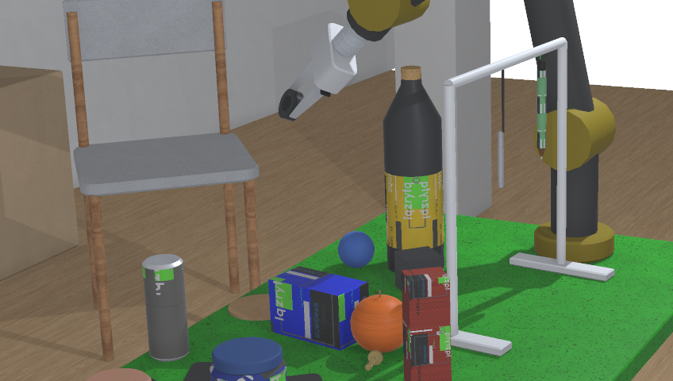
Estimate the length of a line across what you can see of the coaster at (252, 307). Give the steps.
Actual size ~ 5.9 cm
Edge pixels: (228, 309), (269, 306)
Size in pixels = sqrt((269 - 228)**2 + (309 - 306)**2) = 41 px
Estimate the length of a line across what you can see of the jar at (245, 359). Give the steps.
Actual size ~ 7.7 cm
Edge pixels: (212, 359), (282, 359)
Size in pixels = 282 - 212 = 70 px
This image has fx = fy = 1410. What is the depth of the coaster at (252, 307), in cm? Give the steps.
Depth = focal length * actual size / size in pixels = 1410 * 5.9 / 41 = 202.9 cm
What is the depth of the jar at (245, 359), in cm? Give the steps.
Depth = focal length * actual size / size in pixels = 1410 * 7.7 / 70 = 155.1 cm
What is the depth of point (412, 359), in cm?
160.2
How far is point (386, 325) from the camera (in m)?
1.816
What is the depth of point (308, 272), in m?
1.938
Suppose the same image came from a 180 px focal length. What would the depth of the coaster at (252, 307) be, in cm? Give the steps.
Depth = focal length * actual size / size in pixels = 180 * 5.9 / 41 = 25.9 cm
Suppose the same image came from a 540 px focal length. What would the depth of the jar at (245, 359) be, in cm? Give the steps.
Depth = focal length * actual size / size in pixels = 540 * 7.7 / 70 = 59.4 cm
